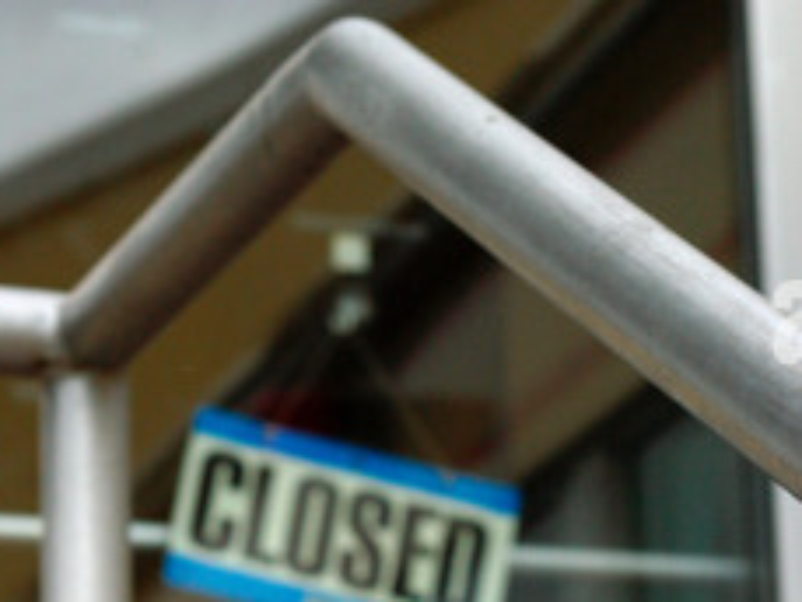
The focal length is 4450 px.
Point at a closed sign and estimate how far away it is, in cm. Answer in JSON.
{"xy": [341, 537], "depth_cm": 366.9}
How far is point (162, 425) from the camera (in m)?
3.67
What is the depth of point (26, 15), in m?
3.68
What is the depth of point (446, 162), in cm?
241.4
